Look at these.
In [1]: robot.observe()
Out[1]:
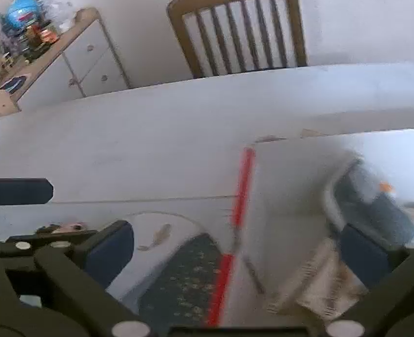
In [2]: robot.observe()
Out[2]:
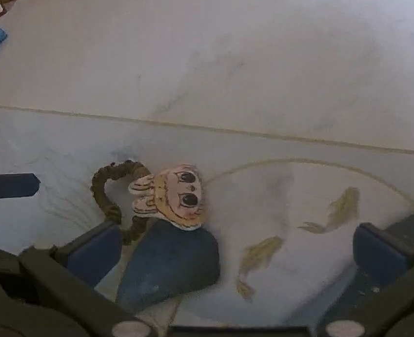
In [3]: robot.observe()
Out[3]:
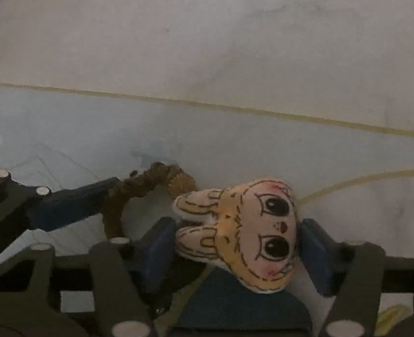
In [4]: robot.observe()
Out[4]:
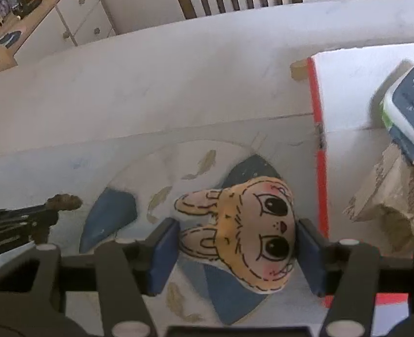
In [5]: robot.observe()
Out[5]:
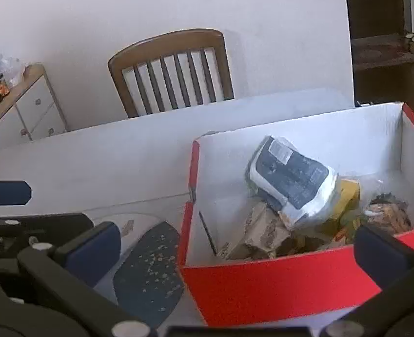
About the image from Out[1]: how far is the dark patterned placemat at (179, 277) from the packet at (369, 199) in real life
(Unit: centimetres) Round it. 22 cm
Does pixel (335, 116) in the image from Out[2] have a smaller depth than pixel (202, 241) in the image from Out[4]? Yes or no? No
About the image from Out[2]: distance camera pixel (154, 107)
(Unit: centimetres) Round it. 36 cm
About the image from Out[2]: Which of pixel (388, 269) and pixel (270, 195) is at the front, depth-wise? Pixel (388, 269)
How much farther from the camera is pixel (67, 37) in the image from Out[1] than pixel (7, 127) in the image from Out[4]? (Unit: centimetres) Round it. 55 cm
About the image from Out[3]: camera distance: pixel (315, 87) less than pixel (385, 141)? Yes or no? No
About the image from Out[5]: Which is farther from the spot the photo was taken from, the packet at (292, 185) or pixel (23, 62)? Pixel (23, 62)
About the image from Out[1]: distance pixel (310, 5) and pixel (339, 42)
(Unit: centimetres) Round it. 18 cm
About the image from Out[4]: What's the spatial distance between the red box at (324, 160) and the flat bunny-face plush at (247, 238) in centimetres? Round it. 14 cm
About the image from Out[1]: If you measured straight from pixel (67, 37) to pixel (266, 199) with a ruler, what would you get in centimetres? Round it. 111 cm
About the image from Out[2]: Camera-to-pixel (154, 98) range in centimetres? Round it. 37 cm
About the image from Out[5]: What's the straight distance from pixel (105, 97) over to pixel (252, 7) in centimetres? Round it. 72 cm
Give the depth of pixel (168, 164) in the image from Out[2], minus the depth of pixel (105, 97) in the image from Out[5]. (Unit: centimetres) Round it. -119 cm
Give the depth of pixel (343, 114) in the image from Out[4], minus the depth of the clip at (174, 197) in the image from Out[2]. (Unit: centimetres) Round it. 11 cm
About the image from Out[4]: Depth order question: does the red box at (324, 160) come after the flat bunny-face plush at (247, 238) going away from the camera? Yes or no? Yes
